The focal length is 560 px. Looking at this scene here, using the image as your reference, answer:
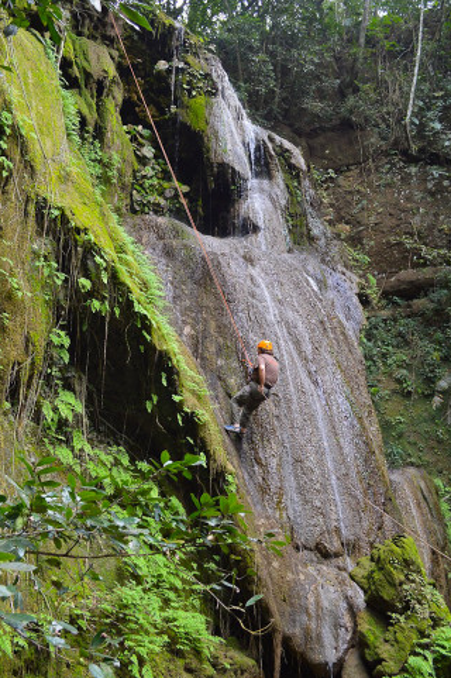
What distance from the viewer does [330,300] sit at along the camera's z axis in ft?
37.0

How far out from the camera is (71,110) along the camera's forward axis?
718cm

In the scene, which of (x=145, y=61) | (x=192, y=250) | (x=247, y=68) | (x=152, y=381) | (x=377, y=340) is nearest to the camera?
(x=152, y=381)

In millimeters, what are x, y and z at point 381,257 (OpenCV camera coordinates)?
(4351, -2296, 15888)

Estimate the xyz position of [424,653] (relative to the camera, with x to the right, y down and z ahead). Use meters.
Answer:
(2.07, 3.26, 6.08)

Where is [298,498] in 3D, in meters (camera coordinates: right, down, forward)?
(0.92, 2.02, 7.28)

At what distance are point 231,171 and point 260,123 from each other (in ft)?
22.8

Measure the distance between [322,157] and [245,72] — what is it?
3.63 m

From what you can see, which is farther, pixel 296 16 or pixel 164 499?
pixel 296 16

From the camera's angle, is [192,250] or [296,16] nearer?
[192,250]

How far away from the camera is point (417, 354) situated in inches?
544

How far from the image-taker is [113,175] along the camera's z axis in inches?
360

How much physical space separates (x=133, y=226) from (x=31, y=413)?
5117mm

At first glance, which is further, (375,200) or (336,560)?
(375,200)

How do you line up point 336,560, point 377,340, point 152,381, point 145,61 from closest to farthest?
point 152,381 → point 336,560 → point 145,61 → point 377,340

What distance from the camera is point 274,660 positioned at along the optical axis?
5934 mm

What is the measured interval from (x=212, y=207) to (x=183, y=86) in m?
2.65

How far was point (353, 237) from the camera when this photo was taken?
53.9ft

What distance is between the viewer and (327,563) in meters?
7.14

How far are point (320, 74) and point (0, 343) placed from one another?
17323 millimetres

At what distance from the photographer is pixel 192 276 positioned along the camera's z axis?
8.38 meters

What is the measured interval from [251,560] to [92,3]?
5261mm

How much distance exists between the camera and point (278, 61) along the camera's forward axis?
18.2m
